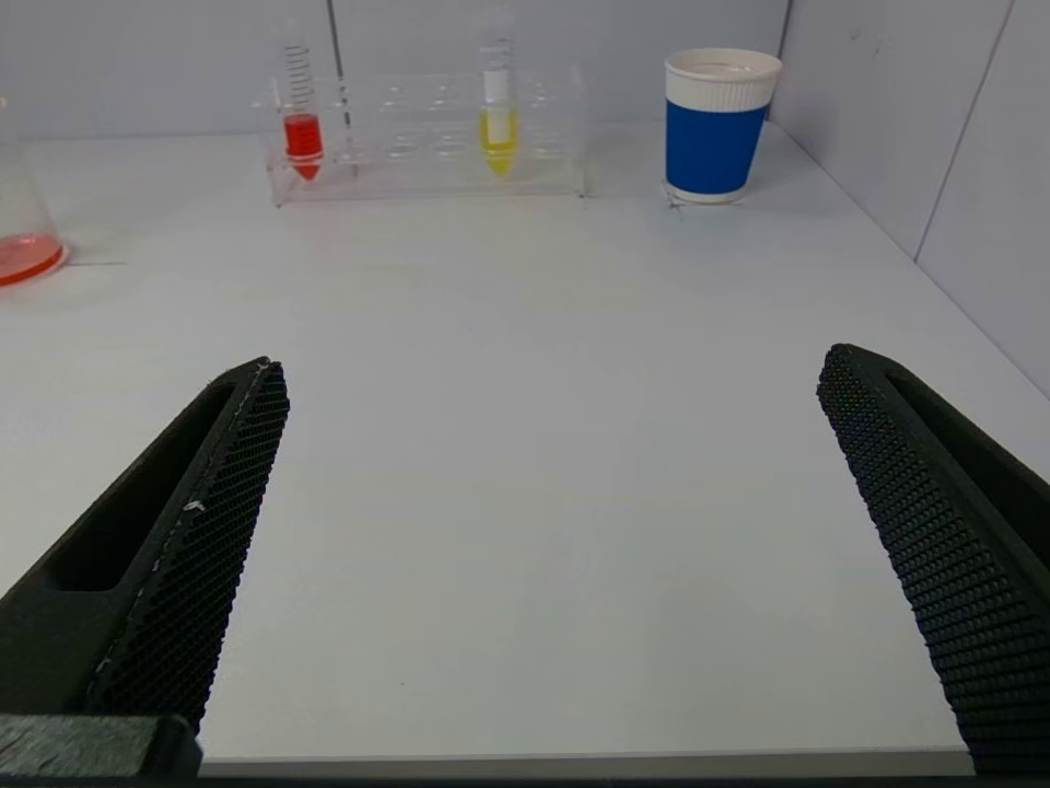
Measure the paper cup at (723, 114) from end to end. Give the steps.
Actual size ≈ 11.0 cm
Edge pixels: (723, 48), (723, 201)
Size in pixels = 201 − 48 = 153 px
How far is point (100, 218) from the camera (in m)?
0.533
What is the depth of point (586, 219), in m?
0.505
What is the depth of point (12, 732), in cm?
6.1
